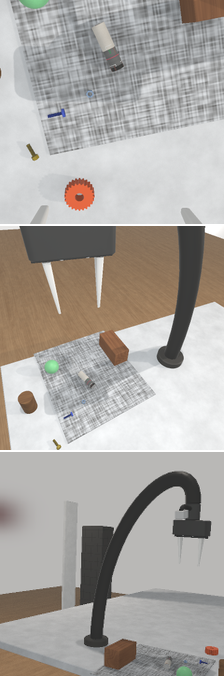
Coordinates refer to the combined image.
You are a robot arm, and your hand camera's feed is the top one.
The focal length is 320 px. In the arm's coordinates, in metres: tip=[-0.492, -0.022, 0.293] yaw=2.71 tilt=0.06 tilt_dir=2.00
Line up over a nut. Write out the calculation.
Nut: at (91, 95)
Going straight down, the gripper lands at: (94, 92)
Gap right in the image ≈ -0.004 m
Gap up in the image ≈ -0.004 m
Image right, in the arm's axes = (cos(yaw), sin(yaw)) = (cos(2.71), sin(2.71)) = (-0.908, 0.418)
Image up, in the arm's axes = (-sin(yaw), cos(yaw)) = (-0.418, -0.908)
Move = gap right × image right + gap up × image up = -0.004 × (-0.908, 0.418) + (-0.004) × (-0.418, -0.908) = (0.005, 0.002) m
New position = tip + move = (-0.492, -0.022) + (0.005, 0.002) = (-0.487, -0.020) m
Distance to move = √(0.005² + 0.002²) = 0.005 m
Lined up before the move (within 0.02 m)? 0.005 < 0.02, so yes
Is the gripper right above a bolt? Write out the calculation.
Bolt: at (58, 114)
Going straight down, the gripper lands at: (94, 92)
Gap right in the image ≈ -0.051 m
Gap up in the image ≈ -0.031 m
Image right, in the arm's axes = (cos(yaw), sin(yaw)) = (cos(2.71), sin(2.71)) = (-0.908, 0.418)
Image up, in the arm's axes = (-sin(yaw), cos(yaw)) = (-0.418, -0.908)
Move = gap right × image right + gap up × image up = -0.051 × (-0.908, 0.418) + (-0.031) × (-0.418, -0.908) = (0.059, 0.007) m
New position = tip + move = (-0.492, -0.022) + (0.059, 0.007) = (-0.433, -0.015) m
Distance to move = √(0.059² + 0.007²) = 0.059 m
Lined up (within 0.02 m)? 0.059 ≥ 0.02, so no
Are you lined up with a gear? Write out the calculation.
Gear: at (77, 199)
Going straight down, the gripper lands at: (94, 92)
Gap right in the image ≈ -0.023 m
Gap up in the image ≈ -0.161 m
Image right, in the arm's axes = (cos(yaw), sin(yaw)) = (cos(2.71), sin(2.71)) = (-0.908, 0.418)
Image up, in the arm's axes = (-sin(yaw), cos(yaw)) = (-0.418, -0.908)
Move = gap right × image right + gap up × image up = -0.023 × (-0.908, 0.418) + (-0.161) × (-0.418, -0.908) = (0.088, 0.137) m
New position = tip + move = (-0.492, -0.022) + (0.088, 0.137) = (-0.404, 0.115) m
Distance to move = √(0.088² + 0.137²) = 0.163 m
Lined up (within 0.02 m)? 0.163 ≥ 0.02, so no
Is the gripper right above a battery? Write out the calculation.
Battery: at (107, 46)
Going straight down, the gripper lands at: (94, 92)
Gap right in the image ≈ 0.016 m
Gap up in the image ≈ 0.063 m
Image right, in the arm's axes = (cos(yaw), sin(yaw)) = (cos(2.71), sin(2.71)) = (-0.908, 0.418)
Image up, in the arm's axes = (-sin(yaw), cos(yaw)) = (-0.418, -0.908)
Move = gap right × image right + gap up × image up = 0.016 × (-0.908, 0.418) + 0.063 × (-0.418, -0.908) = (-0.041, -0.051) m
New position = tip + move = (-0.492, -0.022) + (-0.041, -0.051) = (-0.533, -0.073) m
Distance to move = √((-0.041)² + (-0.051)²) = 0.065 m
Lined up (within 0.02 m)? 0.065 ≥ 0.02, so no
